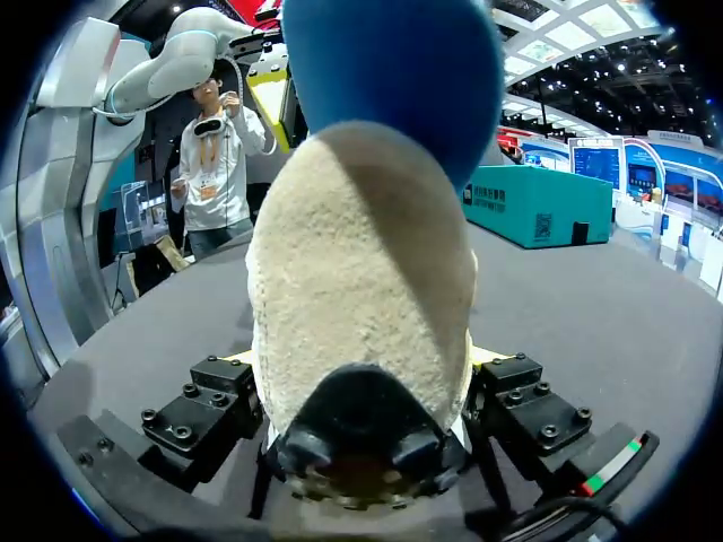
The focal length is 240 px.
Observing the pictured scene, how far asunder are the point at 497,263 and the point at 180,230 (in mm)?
3416

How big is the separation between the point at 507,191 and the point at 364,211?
1.416ft

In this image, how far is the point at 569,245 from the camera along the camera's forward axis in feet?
1.115

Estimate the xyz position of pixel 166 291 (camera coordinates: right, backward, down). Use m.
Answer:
(-0.295, -0.259, 0.047)

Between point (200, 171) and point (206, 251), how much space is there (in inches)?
17.40

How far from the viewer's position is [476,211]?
524 millimetres

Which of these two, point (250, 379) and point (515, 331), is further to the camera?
point (515, 331)

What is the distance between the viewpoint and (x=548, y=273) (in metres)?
0.244

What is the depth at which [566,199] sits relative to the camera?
30.8cm

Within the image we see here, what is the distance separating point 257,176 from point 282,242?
272.0 centimetres

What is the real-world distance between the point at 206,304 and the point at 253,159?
2565 millimetres

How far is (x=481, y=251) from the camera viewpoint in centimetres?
34.8

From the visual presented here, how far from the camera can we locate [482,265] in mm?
291

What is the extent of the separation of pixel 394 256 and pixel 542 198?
1.290 ft

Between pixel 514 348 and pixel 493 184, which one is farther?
pixel 493 184

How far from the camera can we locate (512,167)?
0.348 metres

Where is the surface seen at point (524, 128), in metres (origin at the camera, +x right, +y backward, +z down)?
(3.836, -4.238, -3.215)

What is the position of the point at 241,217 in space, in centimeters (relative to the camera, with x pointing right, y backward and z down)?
(-71.5, -121.4, -24.3)

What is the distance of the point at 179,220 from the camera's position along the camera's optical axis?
7.960ft

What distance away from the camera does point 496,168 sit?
40.3cm

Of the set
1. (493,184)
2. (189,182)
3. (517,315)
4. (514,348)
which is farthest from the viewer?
(189,182)

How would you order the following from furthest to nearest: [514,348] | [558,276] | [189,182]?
[189,182] → [558,276] → [514,348]

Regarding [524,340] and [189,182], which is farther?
[189,182]
